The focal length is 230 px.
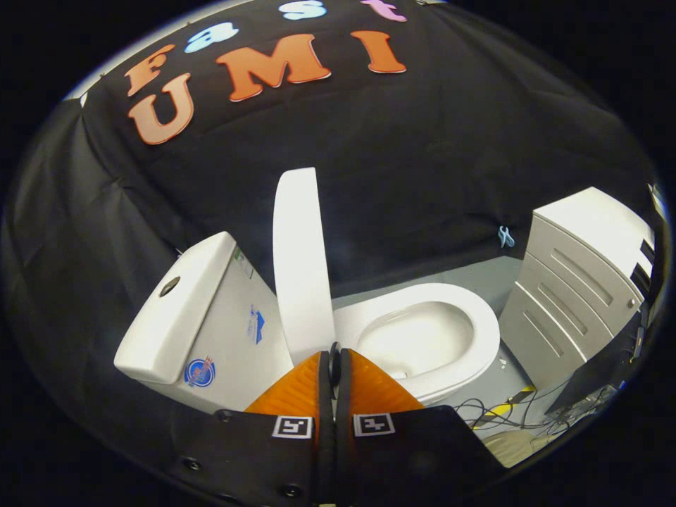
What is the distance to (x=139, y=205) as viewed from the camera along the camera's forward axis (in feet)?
2.394

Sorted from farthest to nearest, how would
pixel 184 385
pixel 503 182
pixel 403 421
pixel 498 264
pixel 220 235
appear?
pixel 498 264 > pixel 503 182 > pixel 220 235 > pixel 184 385 > pixel 403 421

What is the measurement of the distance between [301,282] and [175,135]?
0.967 metres

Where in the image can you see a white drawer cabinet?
(573, 296)

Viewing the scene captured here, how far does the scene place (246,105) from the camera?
0.613 m

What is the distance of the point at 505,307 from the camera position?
626mm

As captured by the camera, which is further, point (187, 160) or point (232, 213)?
point (232, 213)

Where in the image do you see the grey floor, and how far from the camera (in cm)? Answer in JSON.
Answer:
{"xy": [489, 274], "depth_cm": 107.4}

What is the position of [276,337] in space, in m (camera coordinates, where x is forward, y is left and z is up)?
(0.435, 0.127, -0.198)

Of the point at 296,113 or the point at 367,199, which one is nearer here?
the point at 296,113

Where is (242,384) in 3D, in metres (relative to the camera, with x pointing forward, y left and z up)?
(0.271, 0.143, -0.224)

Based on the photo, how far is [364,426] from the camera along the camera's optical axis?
0.192 ft

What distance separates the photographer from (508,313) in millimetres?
615

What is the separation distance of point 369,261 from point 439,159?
67.4 centimetres

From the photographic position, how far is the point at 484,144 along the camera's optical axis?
2.568 feet

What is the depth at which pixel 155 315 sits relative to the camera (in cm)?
23.5

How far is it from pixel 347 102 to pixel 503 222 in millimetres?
1081

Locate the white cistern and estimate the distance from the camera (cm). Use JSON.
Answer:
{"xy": [193, 317], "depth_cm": 24.6}

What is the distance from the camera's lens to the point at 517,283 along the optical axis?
21.60 inches

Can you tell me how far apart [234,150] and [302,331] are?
863mm
